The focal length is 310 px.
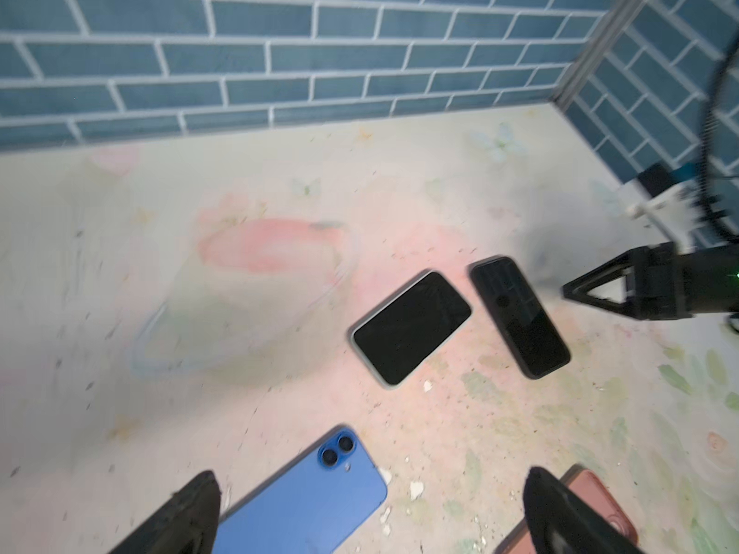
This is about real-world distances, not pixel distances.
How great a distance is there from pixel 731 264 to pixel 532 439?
22.3 centimetres

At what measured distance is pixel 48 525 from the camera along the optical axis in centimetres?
22.1

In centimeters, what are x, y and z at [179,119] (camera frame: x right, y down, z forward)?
(-26.3, -20.2, 44.8)

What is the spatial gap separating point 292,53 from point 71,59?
0.241 meters

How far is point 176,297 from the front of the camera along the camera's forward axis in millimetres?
325

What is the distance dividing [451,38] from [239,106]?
1.125 ft

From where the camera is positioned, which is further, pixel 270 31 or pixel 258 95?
pixel 258 95

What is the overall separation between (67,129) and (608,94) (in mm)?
913

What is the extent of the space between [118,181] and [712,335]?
33.28 inches

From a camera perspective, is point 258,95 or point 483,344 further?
point 258,95

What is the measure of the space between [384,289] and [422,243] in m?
0.092

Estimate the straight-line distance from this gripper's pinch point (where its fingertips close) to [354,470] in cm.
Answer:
21.5

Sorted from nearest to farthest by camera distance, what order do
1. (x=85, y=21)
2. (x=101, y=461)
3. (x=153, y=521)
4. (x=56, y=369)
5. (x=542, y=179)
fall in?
(x=153, y=521) < (x=101, y=461) < (x=56, y=369) < (x=85, y=21) < (x=542, y=179)

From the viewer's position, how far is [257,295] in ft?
1.128

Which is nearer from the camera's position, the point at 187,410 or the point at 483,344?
the point at 187,410

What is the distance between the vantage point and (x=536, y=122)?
64.1 cm

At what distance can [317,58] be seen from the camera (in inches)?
18.11

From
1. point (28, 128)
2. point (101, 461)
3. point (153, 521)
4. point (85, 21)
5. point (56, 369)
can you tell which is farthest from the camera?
point (28, 128)

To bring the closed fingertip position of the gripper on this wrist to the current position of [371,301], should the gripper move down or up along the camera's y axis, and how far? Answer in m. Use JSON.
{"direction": "up", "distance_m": 0.029}

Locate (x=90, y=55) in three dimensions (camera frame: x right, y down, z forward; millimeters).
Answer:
(-306, -226, 361)

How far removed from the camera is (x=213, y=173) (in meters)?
0.413

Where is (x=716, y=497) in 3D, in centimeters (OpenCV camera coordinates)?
(40.5, 23.9, 34.3)

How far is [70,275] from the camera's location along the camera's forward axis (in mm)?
314

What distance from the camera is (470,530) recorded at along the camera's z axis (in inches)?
10.85

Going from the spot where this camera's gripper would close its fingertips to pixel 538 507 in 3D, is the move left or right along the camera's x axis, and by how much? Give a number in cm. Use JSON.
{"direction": "right", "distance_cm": 4.6}

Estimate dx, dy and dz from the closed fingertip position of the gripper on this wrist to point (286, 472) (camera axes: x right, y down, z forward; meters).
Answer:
(-0.073, 0.105, 0.175)

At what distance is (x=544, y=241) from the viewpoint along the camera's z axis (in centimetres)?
48.3
